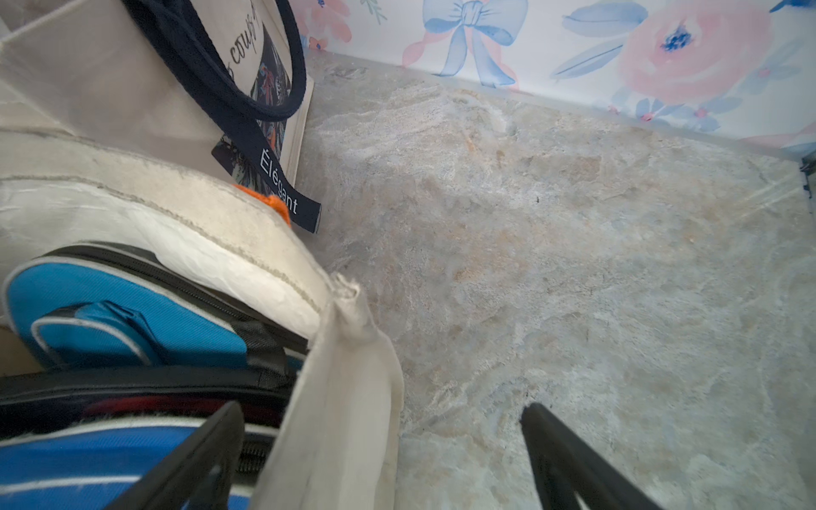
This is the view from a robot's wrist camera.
[request] If the image were rotated by four quarter turns, would the navy strap located at column 213, row 98 sit on the left or right?
[reply] Left
[request] If the photo were mistakenly rotated 180 degrees and then flipped top-to-bottom, which side of centre would the navy strap located at column 213, row 98 be on, right or left?
[reply] Right
[request] Pushing the canvas bag located at column 80, row 192 rightward: does that bring it nearer the image centre?
[reply] Yes
